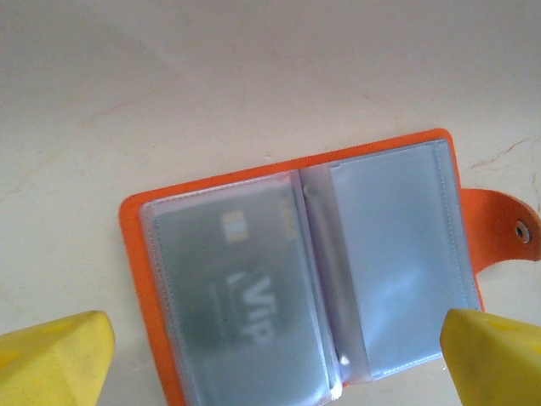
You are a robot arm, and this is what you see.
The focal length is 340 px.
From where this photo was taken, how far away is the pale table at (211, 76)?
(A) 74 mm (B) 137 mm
B
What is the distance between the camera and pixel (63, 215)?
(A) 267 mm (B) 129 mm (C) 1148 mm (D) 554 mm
B
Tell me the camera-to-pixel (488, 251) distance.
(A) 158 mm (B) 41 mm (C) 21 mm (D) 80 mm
A
